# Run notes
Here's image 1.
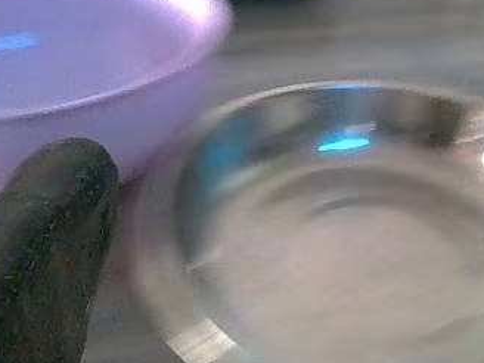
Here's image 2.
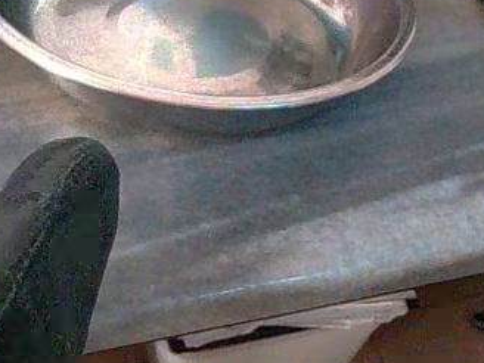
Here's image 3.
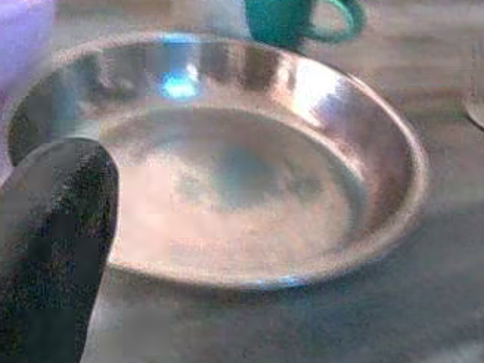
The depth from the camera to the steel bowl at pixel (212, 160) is 24.9 cm.
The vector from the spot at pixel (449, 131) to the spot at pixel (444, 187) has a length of 4.9 cm.
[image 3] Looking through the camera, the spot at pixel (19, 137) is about 21.1 cm away.
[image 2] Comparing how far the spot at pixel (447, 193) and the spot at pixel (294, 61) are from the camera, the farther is the spot at pixel (294, 61).
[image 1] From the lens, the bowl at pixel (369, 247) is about 20.8 cm away.
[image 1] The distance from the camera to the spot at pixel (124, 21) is 25.6 cm.
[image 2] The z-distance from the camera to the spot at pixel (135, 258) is 16.2 cm.
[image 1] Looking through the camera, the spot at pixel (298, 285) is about 19.5 cm away.
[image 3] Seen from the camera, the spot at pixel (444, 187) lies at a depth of 25.6 cm.
